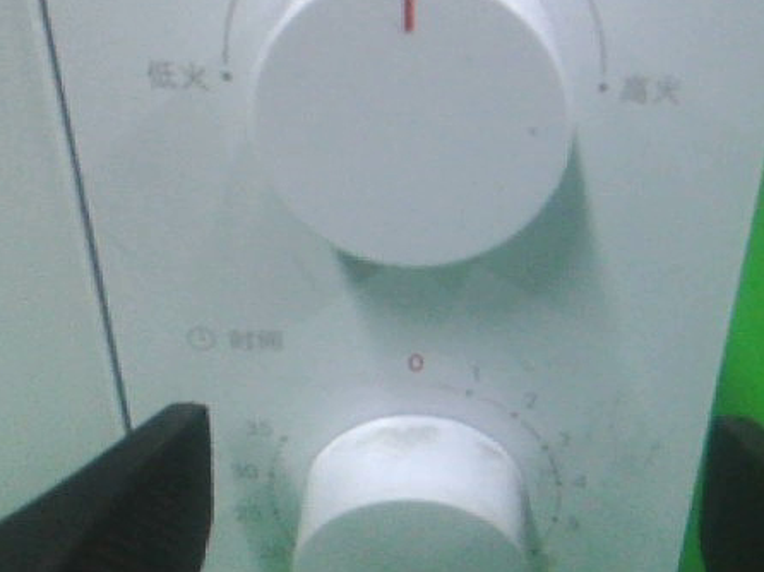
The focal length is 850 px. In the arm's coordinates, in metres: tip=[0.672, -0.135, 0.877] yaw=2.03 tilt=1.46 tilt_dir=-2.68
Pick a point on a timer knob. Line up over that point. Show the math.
Timer knob: at (413, 528)
Spot straight below the gripper: (467, 469)
Gap right in the image ≈ -0.008 m
Gap up in the image ≈ -0.001 m
Image right, in the arm's axes = (cos(yaw), sin(yaw)) = (cos(2.03), sin(2.03)) = (-0.443, 0.896)
Image up, in the arm's axes = (-sin(yaw), cos(yaw)) = (-0.896, -0.443)
Move = gap right × image right + gap up × image up = -0.008 × (-0.443, 0.896) + (-0.001) × (-0.896, -0.443) = (0.004, -0.007) m
New position = tip + move = (0.672, -0.135) + (0.004, -0.007) = (0.676, -0.142) m
Distance to move = √(0.004² + (-0.007)²) = 0.008 m
Lined up before moving (within 0.02 m)? 0.008 < 0.02, so yes
